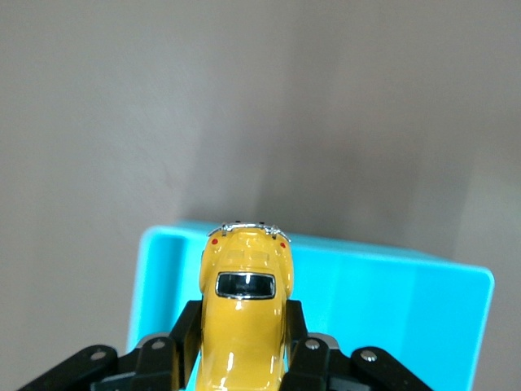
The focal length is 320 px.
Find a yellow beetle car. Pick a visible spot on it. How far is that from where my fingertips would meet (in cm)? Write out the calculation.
Where the fingertips would meet: pixel (243, 318), depth ≈ 16.4 cm
Yellow beetle car: pixel (244, 314), depth ≈ 13.8 cm
Ahead = object depth - fingertip depth = 13.8 - 16.4 = -2.6 cm
Right of the fingertips ≈ 0.2 cm
Down from the fingertips ≈ -1.2 cm
Distance = sqrt(ahead^2 + right^2 + down^2) = sqrt((-2.6)^2 + 0.2^2 + (-1.2)^2) = 2.9 cm
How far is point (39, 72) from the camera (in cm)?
31.0
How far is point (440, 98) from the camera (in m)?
0.37
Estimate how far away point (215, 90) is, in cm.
33.5
